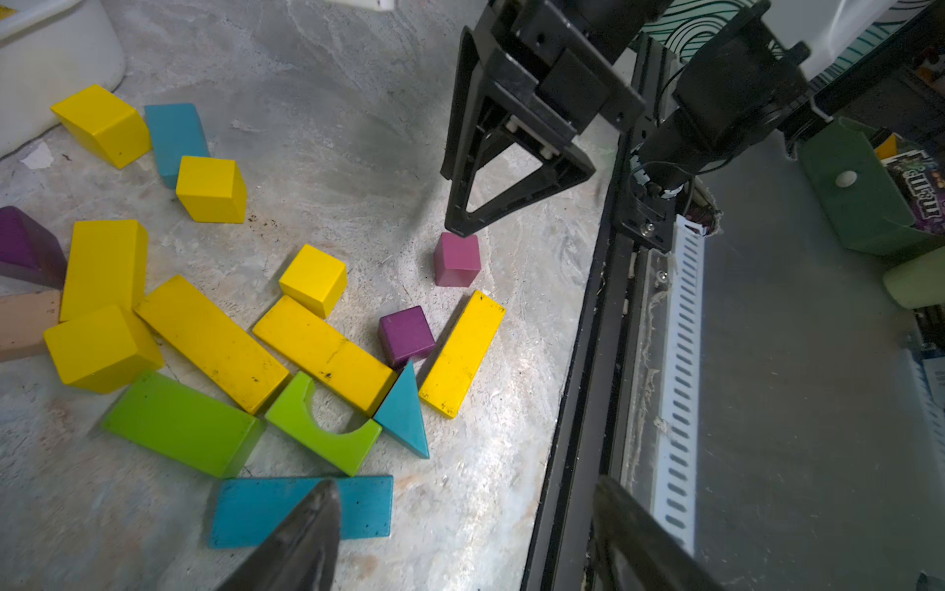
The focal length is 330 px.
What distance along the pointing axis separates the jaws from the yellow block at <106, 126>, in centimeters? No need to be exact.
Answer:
Still 17 cm.
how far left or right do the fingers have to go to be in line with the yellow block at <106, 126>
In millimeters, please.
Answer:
It's 226 mm left.
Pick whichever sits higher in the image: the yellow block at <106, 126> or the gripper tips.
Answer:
The yellow block at <106, 126> is higher in the image.
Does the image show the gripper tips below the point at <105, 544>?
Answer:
No.
